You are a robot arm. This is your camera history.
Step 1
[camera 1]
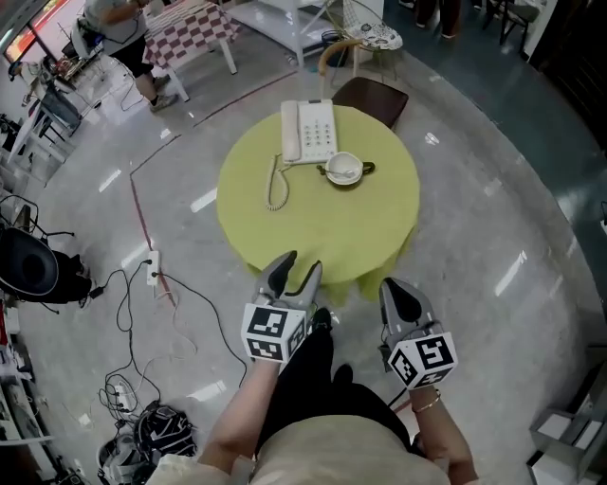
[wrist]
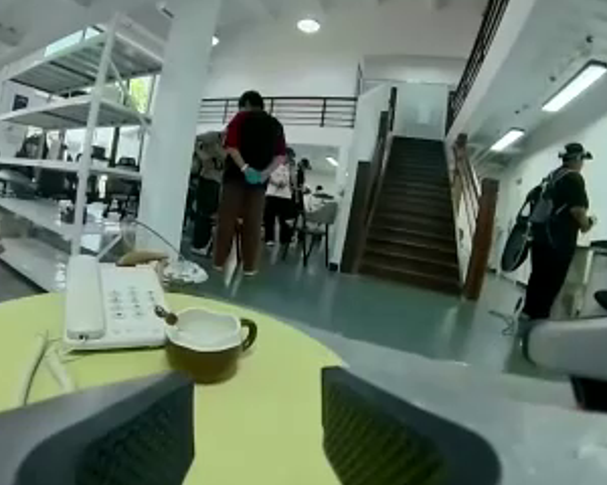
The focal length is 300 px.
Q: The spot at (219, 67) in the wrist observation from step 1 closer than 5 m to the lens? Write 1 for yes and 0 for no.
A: 0
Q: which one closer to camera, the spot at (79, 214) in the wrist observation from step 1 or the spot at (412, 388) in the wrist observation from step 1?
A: Comparing how far the spot at (79, 214) in the wrist observation from step 1 and the spot at (412, 388) in the wrist observation from step 1 are from the camera, the nearer is the spot at (412, 388) in the wrist observation from step 1.
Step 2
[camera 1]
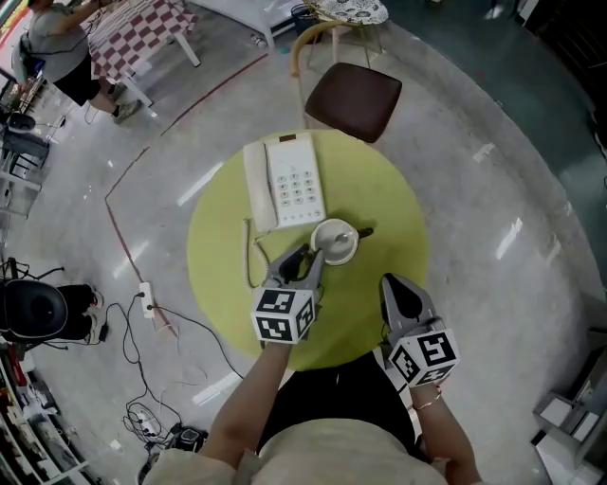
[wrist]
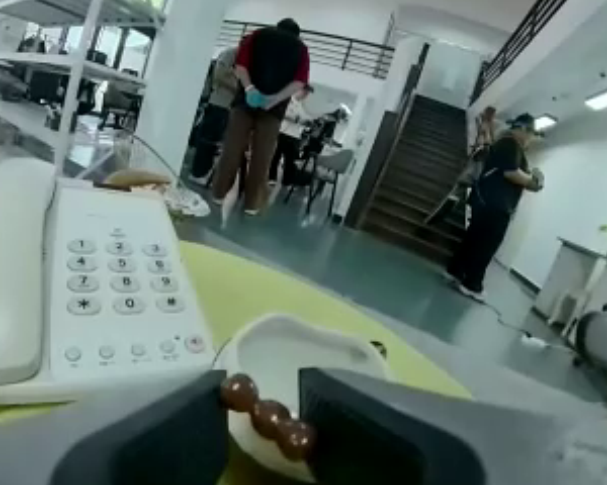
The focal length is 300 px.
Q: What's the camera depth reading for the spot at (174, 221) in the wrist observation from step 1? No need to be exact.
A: The distance from the camera to the spot at (174, 221) in the wrist observation from step 1 is 2.0 m.
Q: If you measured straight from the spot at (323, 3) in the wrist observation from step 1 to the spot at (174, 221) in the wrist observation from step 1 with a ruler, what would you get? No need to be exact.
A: The Euclidean distance from the spot at (323, 3) in the wrist observation from step 1 to the spot at (174, 221) in the wrist observation from step 1 measures 6.0 m.
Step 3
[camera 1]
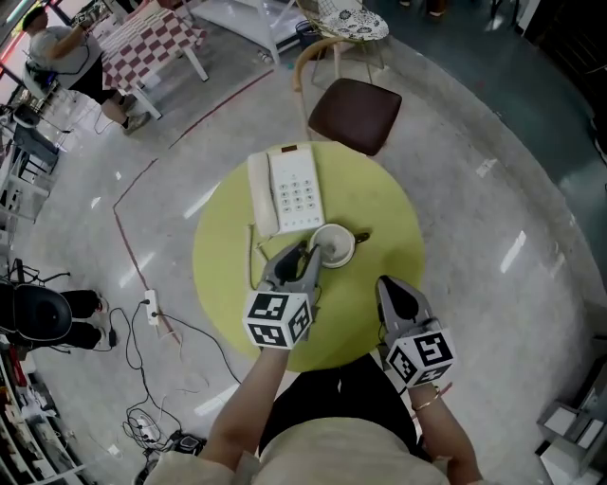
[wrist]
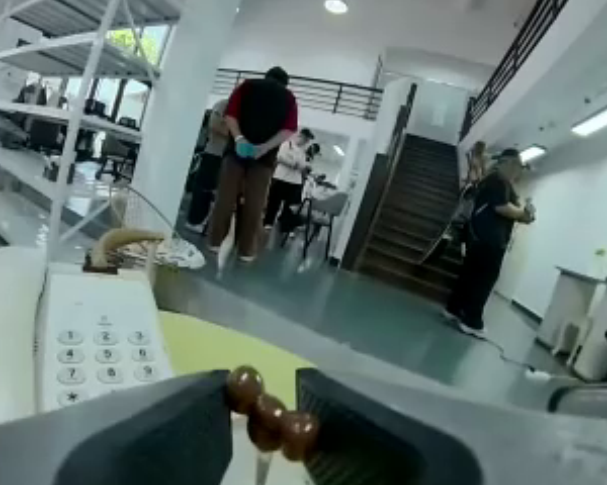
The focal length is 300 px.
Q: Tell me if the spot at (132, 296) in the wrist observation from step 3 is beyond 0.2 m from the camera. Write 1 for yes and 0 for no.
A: 1
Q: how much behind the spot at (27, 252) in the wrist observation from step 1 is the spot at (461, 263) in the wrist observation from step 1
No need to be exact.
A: Seen from the camera, the spot at (461, 263) in the wrist observation from step 1 lies further off than the spot at (27, 252) in the wrist observation from step 1 by about 1.4 m.
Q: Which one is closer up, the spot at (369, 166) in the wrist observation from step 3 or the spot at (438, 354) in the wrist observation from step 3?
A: From the camera's viewpoint, the closer of the spot at (369, 166) in the wrist observation from step 3 and the spot at (438, 354) in the wrist observation from step 3 is the spot at (438, 354) in the wrist observation from step 3.
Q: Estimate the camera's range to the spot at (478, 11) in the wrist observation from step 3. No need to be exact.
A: The range from the camera to the spot at (478, 11) in the wrist observation from step 3 is 4.7 m.
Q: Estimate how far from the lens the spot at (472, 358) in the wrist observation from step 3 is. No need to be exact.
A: The picture puts the spot at (472, 358) in the wrist observation from step 3 at a depth of 1.9 m.
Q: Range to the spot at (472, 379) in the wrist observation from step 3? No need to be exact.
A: Looking through the camera, the spot at (472, 379) in the wrist observation from step 3 is about 1.6 m away.
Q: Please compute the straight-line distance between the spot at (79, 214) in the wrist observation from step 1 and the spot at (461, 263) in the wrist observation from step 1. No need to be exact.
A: A straight line from the spot at (79, 214) in the wrist observation from step 1 to the spot at (461, 263) in the wrist observation from step 1 would be 3.8 m long.
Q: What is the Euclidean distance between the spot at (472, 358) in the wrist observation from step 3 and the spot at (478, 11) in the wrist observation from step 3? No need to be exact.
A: The segment joining the spot at (472, 358) in the wrist observation from step 3 and the spot at (478, 11) in the wrist observation from step 3 has a length of 6.3 m.
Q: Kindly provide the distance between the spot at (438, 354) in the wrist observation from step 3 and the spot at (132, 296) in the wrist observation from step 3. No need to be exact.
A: Measured point to point, the spot at (438, 354) in the wrist observation from step 3 and the spot at (132, 296) in the wrist observation from step 3 are 1.9 m apart.
